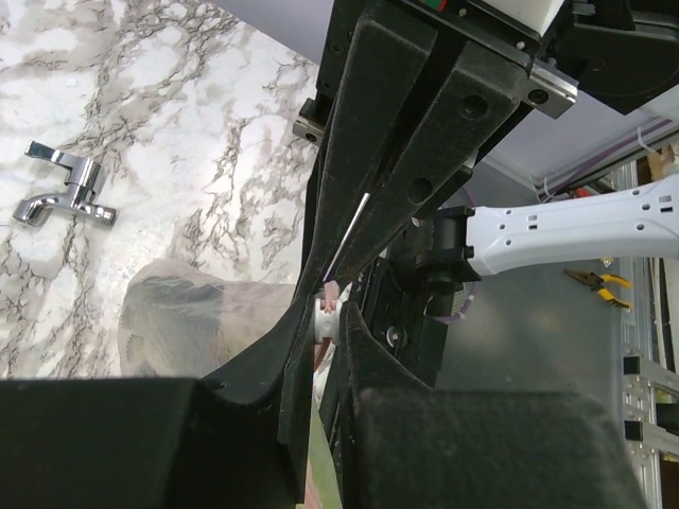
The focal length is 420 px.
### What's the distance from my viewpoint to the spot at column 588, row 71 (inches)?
7.1

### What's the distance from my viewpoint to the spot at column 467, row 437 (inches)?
1.2

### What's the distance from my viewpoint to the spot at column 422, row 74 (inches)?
4.8

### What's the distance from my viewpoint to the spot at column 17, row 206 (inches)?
15.9

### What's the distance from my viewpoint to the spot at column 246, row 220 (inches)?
19.9

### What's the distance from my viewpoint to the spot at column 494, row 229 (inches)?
16.6

